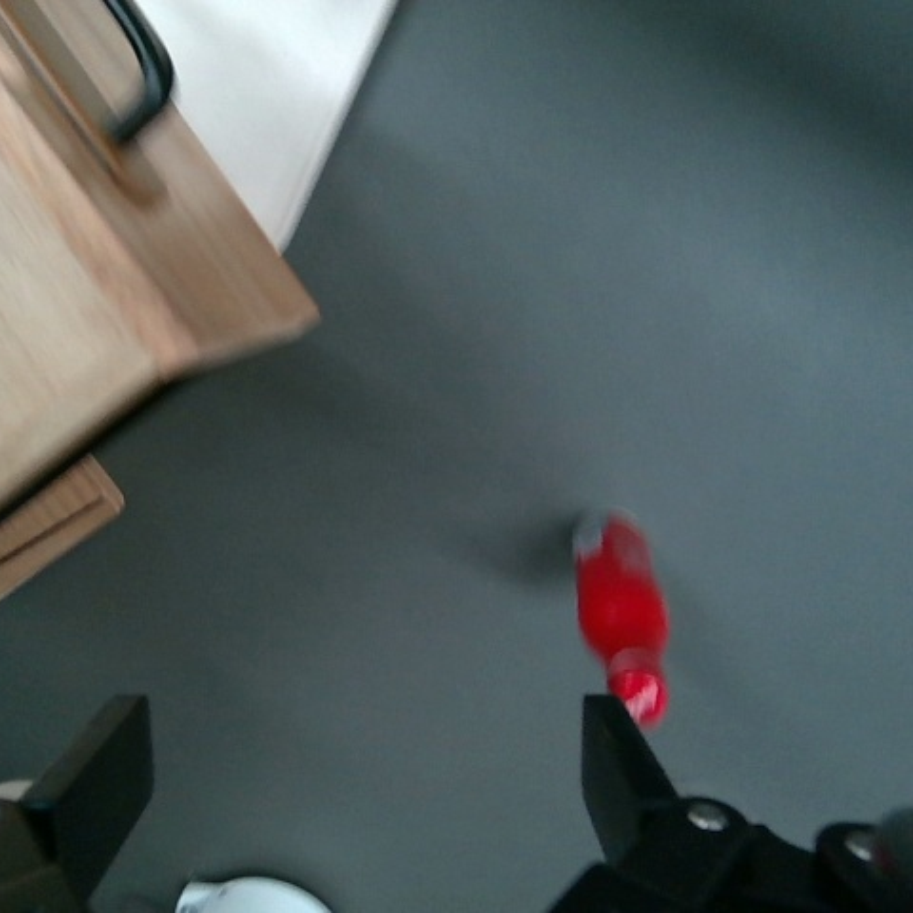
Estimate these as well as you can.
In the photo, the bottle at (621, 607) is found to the right of the gripper.
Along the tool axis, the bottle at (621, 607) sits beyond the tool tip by 250mm.
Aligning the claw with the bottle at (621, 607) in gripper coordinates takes 129mm to the right and 64mm down.
